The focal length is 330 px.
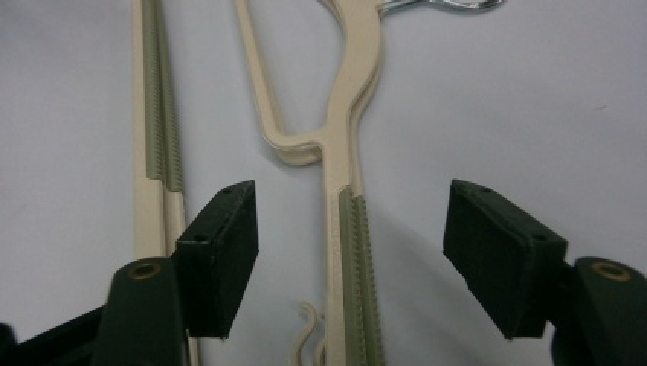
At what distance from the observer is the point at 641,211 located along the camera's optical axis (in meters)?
0.125

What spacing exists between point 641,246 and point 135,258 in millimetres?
191

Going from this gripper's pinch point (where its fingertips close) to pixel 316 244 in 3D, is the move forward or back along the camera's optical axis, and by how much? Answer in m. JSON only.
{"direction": "forward", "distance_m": 0.018}

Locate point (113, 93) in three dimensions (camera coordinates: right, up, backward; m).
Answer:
(-0.111, 0.047, -0.175)

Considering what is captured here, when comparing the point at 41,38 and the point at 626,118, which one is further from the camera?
the point at 41,38

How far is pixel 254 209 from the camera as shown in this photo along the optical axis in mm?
93

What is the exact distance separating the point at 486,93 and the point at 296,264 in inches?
4.57

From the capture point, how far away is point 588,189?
0.428 ft

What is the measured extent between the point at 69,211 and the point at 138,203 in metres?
0.036

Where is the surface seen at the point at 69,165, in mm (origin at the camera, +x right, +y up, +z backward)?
(-122, 8, -158)

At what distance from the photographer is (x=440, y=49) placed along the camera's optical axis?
16.8 cm

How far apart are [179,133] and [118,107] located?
1.62 inches

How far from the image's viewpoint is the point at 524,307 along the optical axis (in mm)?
68

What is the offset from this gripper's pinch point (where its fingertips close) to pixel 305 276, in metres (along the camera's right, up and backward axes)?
(-0.015, -0.029, -0.013)

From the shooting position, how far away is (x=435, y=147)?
0.145 meters

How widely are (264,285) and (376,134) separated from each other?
0.080 m

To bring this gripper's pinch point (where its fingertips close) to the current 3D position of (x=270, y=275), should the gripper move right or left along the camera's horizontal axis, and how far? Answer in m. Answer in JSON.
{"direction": "left", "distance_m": 0.029}

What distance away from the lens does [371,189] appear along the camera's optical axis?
139mm

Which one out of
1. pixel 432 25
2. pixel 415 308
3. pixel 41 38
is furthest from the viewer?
pixel 41 38

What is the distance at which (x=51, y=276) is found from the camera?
0.135 meters

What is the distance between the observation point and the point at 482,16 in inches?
6.91

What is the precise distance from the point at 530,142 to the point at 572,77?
44 mm

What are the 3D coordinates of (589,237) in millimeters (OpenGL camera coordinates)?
(100, -20, -123)

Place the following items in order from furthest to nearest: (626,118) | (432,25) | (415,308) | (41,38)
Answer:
(41,38) → (432,25) → (626,118) → (415,308)

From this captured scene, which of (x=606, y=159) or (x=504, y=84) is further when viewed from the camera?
(x=504, y=84)

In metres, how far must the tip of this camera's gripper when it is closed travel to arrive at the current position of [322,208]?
0.027
